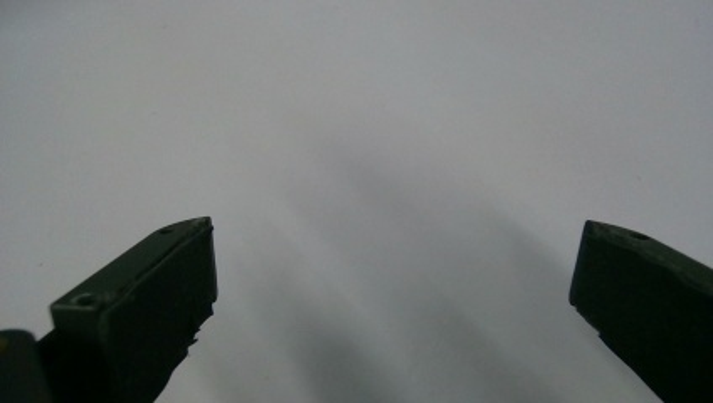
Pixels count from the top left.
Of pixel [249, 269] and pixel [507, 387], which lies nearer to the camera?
Pixel [507, 387]

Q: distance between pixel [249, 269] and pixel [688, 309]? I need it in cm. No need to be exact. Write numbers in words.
Twelve centimetres

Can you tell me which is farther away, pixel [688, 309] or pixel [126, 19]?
Pixel [126, 19]

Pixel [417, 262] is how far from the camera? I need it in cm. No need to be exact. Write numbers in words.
Fourteen centimetres

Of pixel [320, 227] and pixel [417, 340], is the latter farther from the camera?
No

